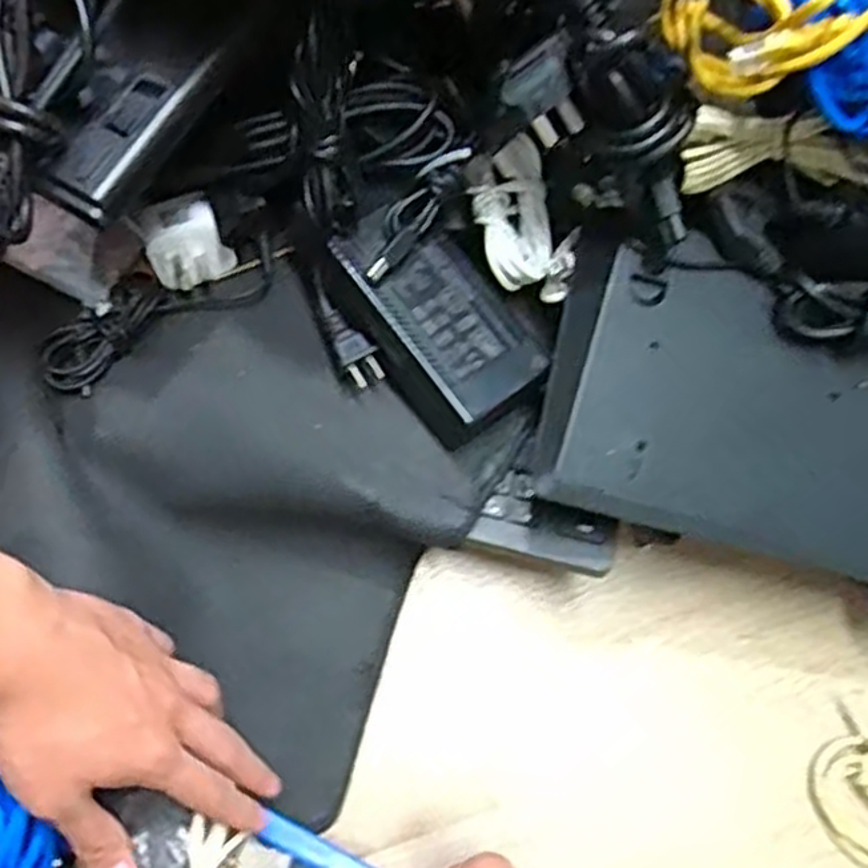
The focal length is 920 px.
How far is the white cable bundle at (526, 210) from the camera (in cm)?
53.8
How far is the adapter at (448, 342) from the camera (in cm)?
54.3
